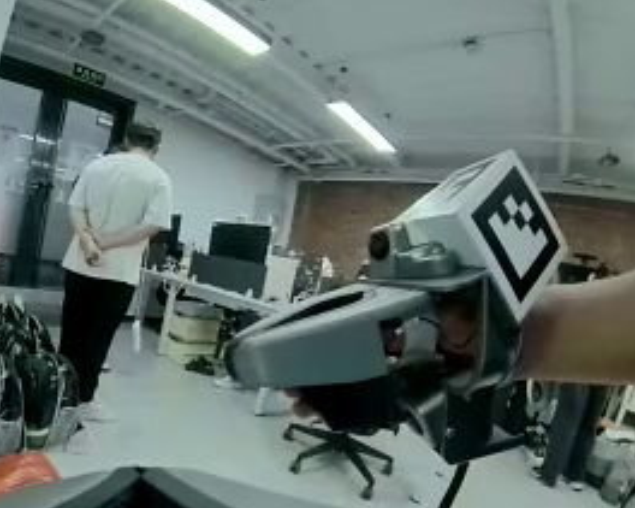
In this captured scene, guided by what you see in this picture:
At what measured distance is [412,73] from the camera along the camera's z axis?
3504mm

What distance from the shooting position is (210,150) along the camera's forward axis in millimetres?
4867

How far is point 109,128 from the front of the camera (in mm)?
3651

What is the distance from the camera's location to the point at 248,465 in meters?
1.701

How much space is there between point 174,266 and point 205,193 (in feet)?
5.878

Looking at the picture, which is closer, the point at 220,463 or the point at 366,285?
the point at 366,285

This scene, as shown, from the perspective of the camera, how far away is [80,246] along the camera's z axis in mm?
1515

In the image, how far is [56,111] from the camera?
3070mm

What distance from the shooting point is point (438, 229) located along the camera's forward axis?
0.718 feet

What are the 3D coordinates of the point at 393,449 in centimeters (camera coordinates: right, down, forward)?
(59.4, 128.0, 245.0)

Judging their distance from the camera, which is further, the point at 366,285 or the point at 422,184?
the point at 422,184

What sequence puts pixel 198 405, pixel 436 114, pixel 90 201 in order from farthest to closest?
1. pixel 436 114
2. pixel 198 405
3. pixel 90 201

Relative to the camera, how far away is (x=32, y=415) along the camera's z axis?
106.9 centimetres

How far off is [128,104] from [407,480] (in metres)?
4.520

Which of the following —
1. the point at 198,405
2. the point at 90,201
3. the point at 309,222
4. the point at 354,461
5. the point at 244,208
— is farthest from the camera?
the point at 309,222

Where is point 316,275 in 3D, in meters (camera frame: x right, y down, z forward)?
(-0.006, 0.155, 2.749)

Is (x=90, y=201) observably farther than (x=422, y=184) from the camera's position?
No

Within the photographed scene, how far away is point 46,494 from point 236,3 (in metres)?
3.297

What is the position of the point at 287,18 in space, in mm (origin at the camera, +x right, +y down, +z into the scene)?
(-97, -1896, 2822)

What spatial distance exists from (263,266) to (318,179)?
12.258 ft

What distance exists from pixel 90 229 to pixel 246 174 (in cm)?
405.6

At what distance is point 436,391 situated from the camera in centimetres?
21.9

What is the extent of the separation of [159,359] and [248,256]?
126.1 cm
